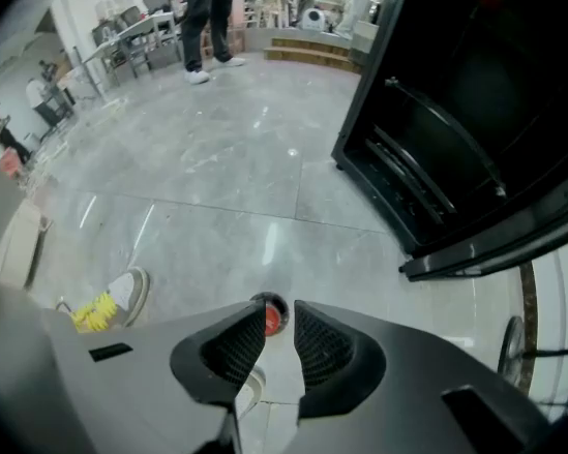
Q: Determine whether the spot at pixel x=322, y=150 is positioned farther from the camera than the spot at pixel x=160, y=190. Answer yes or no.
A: Yes
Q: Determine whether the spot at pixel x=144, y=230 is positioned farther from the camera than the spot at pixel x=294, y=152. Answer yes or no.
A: No
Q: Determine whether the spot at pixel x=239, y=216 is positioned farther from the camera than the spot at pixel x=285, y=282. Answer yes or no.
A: Yes
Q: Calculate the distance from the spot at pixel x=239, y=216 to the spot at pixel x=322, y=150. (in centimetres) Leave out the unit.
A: 34.6
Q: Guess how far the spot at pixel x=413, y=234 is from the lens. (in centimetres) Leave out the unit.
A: 30.4
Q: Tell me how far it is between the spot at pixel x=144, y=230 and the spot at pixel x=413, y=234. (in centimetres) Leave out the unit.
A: 67.1
